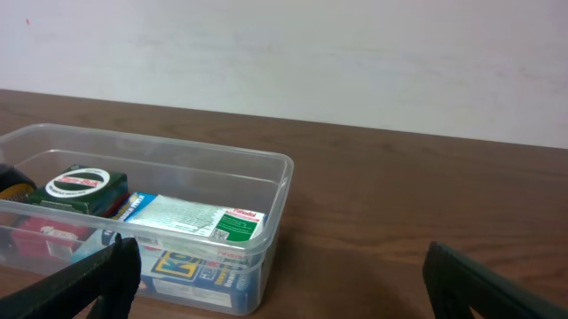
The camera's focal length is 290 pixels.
### Figure out the distance from the fingertips to the green box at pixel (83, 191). Give it in centimetres. Round it.
28 centimeters.

### You're trying to reach the container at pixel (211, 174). Move left or right?
Left.

### Teleop check — nudging the hand 30 centimeters forward, would it still be short of the container?
Nope.

